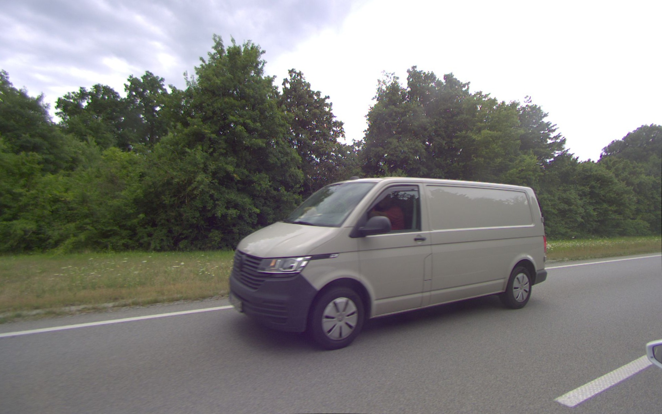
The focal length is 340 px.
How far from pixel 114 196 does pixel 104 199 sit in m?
1.53

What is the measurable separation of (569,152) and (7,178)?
41754mm

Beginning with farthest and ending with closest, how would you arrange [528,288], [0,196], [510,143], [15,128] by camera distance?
1. [15,128]
2. [510,143]
3. [0,196]
4. [528,288]

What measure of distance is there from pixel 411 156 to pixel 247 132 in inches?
502

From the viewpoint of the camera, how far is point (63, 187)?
16097mm

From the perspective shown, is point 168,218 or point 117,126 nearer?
point 168,218

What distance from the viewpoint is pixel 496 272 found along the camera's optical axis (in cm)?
508

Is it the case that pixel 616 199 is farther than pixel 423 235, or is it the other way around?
pixel 616 199

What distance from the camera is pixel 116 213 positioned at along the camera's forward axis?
1559cm

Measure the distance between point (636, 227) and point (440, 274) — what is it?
4359cm

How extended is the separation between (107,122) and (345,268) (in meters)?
73.7

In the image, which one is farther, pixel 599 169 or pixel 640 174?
pixel 640 174

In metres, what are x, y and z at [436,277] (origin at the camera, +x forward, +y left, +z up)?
(4.62, -1.40, -0.89)

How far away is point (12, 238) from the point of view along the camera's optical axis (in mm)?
13282

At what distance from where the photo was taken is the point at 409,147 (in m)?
24.6

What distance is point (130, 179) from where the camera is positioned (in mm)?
16043

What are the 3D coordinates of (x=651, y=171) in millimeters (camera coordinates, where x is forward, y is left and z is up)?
(39647, -37150, 4222)

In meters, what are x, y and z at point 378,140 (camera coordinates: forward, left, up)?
(30.54, -4.01, 5.93)

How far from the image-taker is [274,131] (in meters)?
17.6

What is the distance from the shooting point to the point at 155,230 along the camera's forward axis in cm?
1558

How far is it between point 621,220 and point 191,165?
39.8 m

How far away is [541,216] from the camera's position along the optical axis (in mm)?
5843

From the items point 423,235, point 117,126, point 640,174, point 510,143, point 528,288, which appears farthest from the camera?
point 117,126
